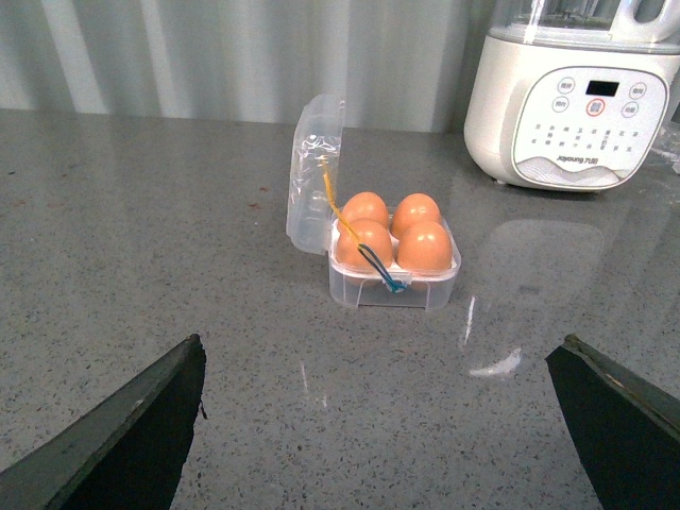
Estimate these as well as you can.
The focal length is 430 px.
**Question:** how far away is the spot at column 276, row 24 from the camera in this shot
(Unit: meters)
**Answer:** 0.678 meters.

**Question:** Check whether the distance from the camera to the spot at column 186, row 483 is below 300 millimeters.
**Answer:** Yes.

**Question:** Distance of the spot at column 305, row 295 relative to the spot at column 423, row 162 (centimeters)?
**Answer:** 36.8 centimeters.

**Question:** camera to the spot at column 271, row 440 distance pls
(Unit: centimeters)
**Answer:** 23.0 centimeters.

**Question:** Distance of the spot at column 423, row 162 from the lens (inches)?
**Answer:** 24.6 inches.

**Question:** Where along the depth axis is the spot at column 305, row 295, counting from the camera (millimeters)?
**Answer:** 337 millimeters.

